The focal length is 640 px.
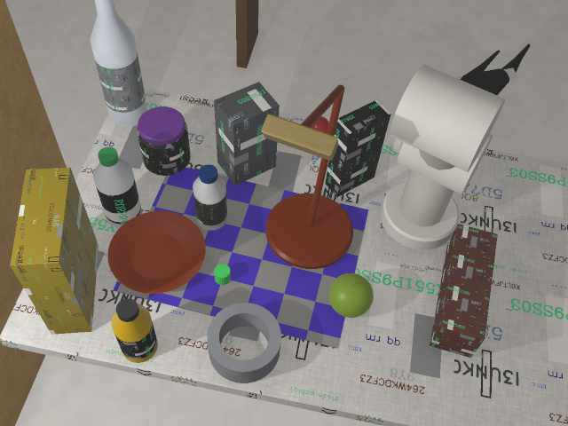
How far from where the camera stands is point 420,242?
3.619ft

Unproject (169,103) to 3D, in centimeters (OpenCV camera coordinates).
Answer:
(-23.2, -22.1, 129.7)

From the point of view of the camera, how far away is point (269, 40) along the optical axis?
8.122 feet

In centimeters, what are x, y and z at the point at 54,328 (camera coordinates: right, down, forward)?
(-35.3, 17.8, 98.8)

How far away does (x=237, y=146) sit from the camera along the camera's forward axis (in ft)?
3.605

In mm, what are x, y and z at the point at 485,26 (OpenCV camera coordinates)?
(809, -752, 2586)

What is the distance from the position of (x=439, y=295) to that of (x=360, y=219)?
0.196 meters

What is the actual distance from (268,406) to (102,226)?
0.776 meters

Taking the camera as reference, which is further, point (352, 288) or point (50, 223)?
point (352, 288)

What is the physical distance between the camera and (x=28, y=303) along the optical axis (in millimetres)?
1033

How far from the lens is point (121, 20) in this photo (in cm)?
109.4

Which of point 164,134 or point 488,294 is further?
point 164,134

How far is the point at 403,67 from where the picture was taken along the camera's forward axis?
2426 millimetres

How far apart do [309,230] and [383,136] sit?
208 mm

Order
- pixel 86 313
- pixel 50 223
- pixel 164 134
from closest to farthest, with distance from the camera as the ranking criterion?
pixel 50 223
pixel 86 313
pixel 164 134

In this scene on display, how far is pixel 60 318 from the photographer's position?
96.1cm

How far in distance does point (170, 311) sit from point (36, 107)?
0.651 metres

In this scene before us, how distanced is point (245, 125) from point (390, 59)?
60.00 inches

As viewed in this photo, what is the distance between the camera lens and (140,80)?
3.931 ft

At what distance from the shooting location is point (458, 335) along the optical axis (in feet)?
3.175

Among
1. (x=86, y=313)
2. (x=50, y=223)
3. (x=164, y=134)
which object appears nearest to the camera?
(x=50, y=223)

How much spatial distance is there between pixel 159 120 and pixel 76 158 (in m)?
1.071
